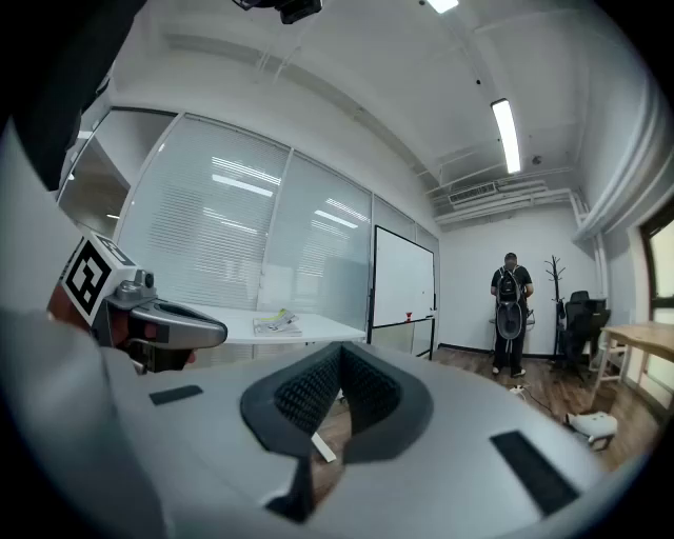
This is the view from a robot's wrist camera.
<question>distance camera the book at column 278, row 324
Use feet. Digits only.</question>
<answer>2.1</answer>
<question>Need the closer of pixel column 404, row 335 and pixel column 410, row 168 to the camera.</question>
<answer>pixel column 404, row 335</answer>
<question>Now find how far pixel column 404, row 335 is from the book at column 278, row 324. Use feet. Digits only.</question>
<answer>6.6</answer>
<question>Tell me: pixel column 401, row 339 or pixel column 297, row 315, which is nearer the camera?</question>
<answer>pixel column 297, row 315</answer>
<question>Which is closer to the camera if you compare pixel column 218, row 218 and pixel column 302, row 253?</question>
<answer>pixel column 218, row 218</answer>
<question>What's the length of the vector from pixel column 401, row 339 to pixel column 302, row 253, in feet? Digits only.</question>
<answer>5.9</answer>
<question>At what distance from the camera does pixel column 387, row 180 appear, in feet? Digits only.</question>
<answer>7.0</answer>
